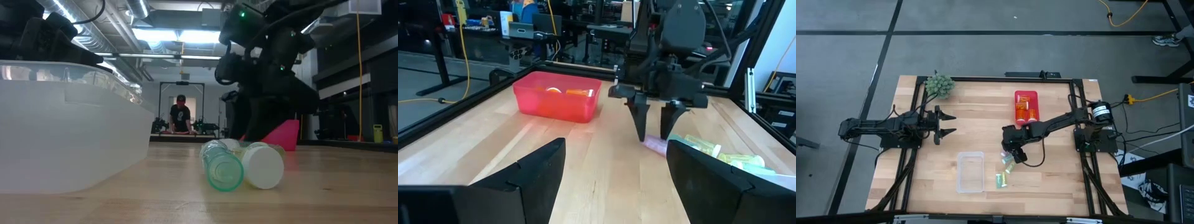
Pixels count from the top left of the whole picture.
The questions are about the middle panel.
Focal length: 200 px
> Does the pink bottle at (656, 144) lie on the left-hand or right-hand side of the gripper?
Right
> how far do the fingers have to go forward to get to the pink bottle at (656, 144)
23.8 centimeters
